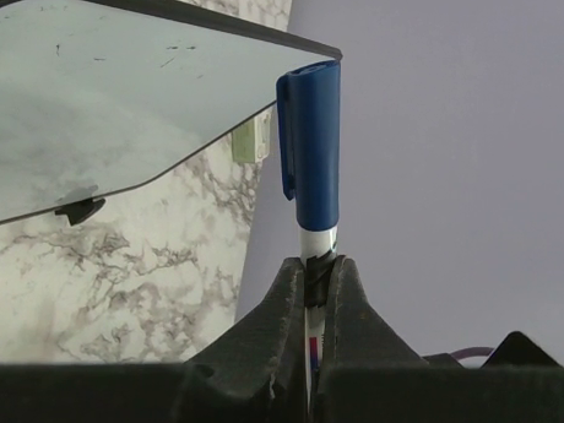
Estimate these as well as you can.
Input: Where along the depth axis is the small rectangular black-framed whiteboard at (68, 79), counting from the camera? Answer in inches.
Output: It's roughly 7.2 inches from the lens.
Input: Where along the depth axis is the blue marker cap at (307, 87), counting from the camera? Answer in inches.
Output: It's roughly 4.6 inches from the lens.
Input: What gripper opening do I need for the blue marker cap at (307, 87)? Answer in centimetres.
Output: 1.4 centimetres
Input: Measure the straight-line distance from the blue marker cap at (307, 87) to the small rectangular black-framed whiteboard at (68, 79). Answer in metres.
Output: About 0.110 metres, straight-line.
